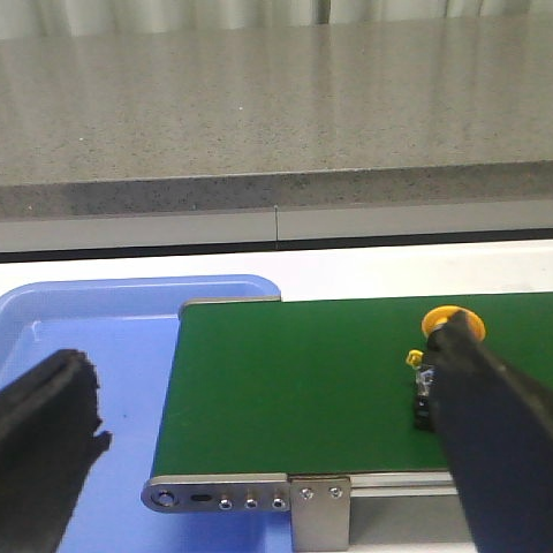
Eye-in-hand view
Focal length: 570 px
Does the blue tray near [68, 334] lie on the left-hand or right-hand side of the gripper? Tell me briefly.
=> The blue tray near [68, 334]? left.
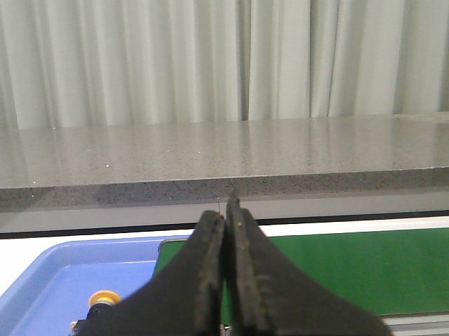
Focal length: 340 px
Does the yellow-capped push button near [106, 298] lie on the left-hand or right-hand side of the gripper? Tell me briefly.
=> The yellow-capped push button near [106, 298]? left.
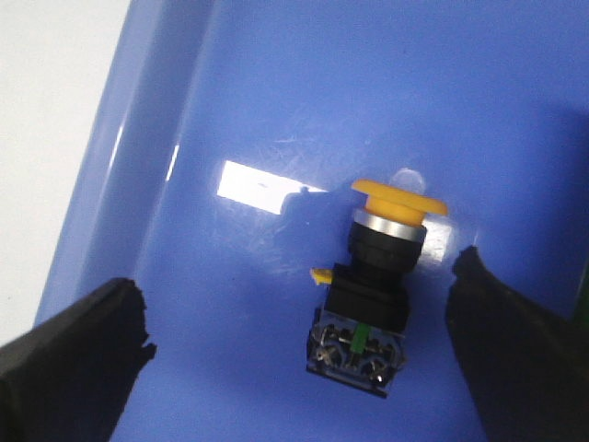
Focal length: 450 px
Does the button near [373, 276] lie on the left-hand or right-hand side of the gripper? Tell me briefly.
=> The button near [373, 276]? right.
